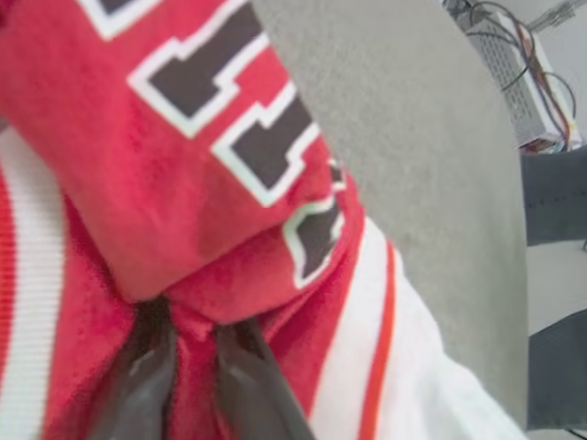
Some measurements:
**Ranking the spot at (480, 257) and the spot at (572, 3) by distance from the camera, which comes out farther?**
the spot at (572, 3)

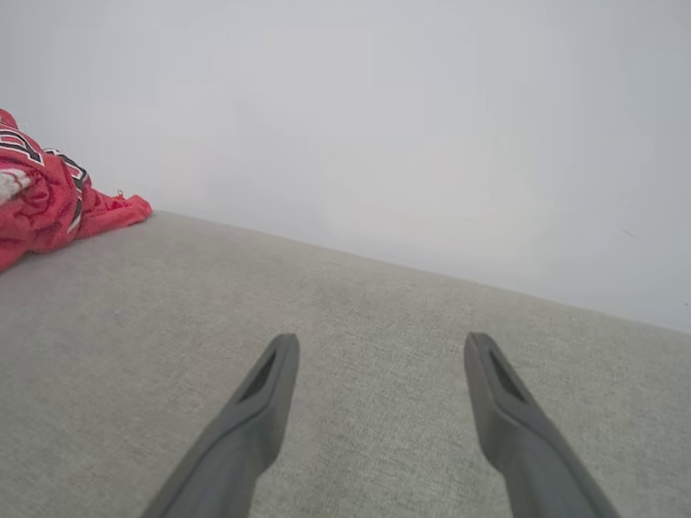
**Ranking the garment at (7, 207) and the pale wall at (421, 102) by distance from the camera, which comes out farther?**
the pale wall

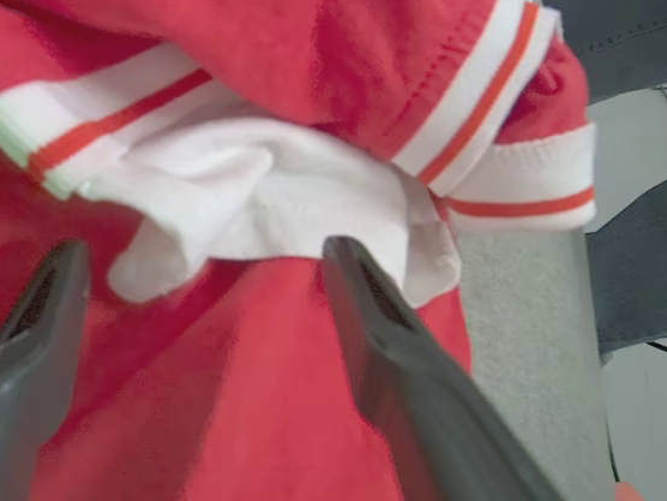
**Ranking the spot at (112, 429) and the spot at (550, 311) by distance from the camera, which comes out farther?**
the spot at (550, 311)

